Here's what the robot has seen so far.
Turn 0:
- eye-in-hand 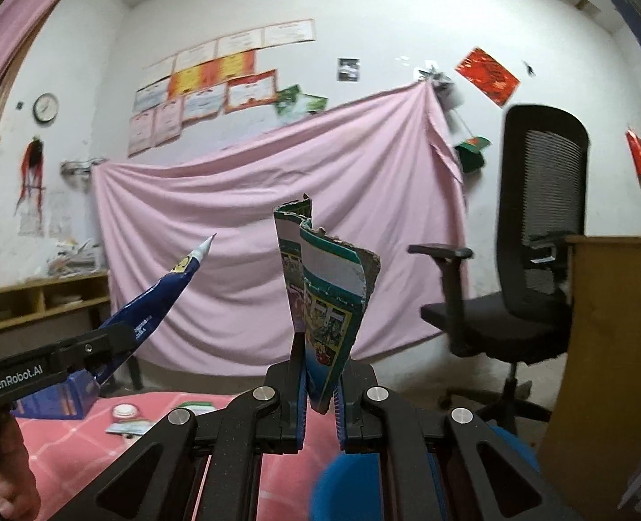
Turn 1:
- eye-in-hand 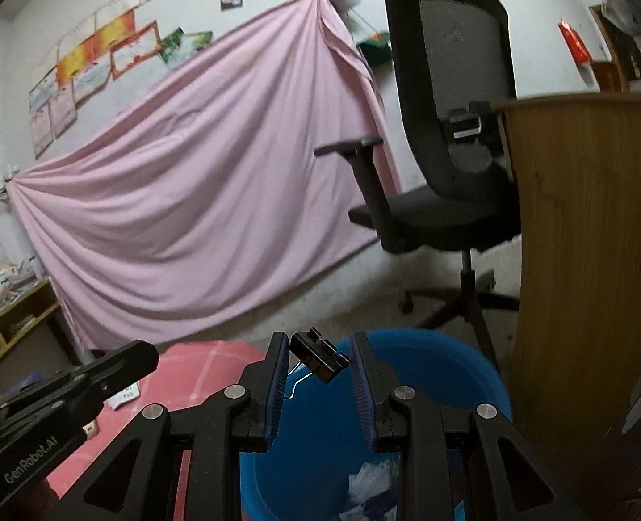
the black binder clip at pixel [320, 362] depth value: 102 millimetres
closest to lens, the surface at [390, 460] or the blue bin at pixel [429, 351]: the blue bin at pixel [429, 351]
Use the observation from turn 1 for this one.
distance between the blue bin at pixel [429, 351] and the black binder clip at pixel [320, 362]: 215 millimetres
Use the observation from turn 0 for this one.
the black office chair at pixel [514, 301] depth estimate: 442 millimetres
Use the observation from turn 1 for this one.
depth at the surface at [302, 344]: 107 millimetres
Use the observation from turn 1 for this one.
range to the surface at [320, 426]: 314 millimetres
